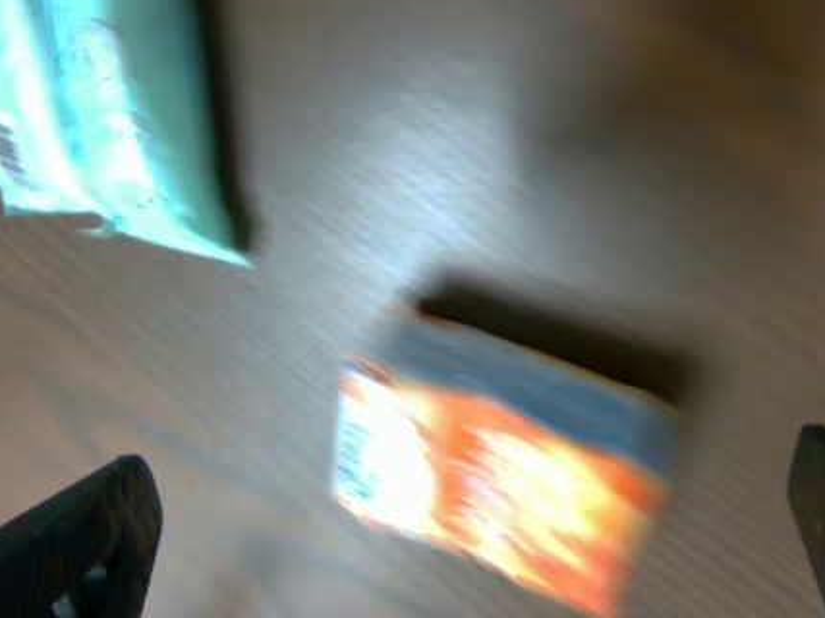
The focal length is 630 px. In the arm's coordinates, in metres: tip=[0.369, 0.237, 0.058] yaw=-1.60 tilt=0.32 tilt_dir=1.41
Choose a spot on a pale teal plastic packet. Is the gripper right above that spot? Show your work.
Pale teal plastic packet: at (56, 0)
Where the gripper would land: (545, 308)
Offset right in the picture ≈ -0.104 m
Offset up in the picture ≈ 0.071 m
Picture right, in the arm's axes = (cos(yaw), sin(yaw)) = (cos(-1.60), sin(-1.60)) = (-0.029, -1.000)
Picture up, in the arm's axes = (-sin(yaw), cos(yaw)) = (1.000, -0.029)
Move = offset right × picture right + offset up × picture up = -0.104 × (-0.029, -1.000) + 0.071 × (1.000, -0.029) = (0.074, 0.102) m
Target = tip + move = (0.369, 0.237) + (0.074, 0.102) = (0.443, 0.339) m
Length of the move = √(0.074² + 0.102²) = 0.126 m
Lined up (within 0.02 m)? 0.126 ≥ 0.02, so no
